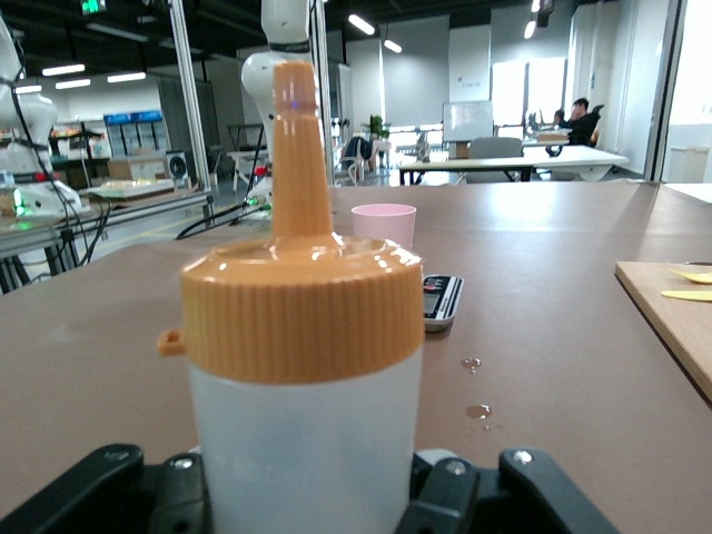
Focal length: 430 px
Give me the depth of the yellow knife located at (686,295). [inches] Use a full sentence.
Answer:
The distance from the camera to the yellow knife located at (686,295) comes out to 18.7 inches.
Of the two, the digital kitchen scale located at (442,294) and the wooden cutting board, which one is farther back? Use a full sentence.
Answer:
Given the digital kitchen scale located at (442,294) and the wooden cutting board, the farther one from the lens is the digital kitchen scale.
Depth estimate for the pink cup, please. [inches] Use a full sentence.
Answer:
The estimated depth of the pink cup from the camera is 18.7 inches.
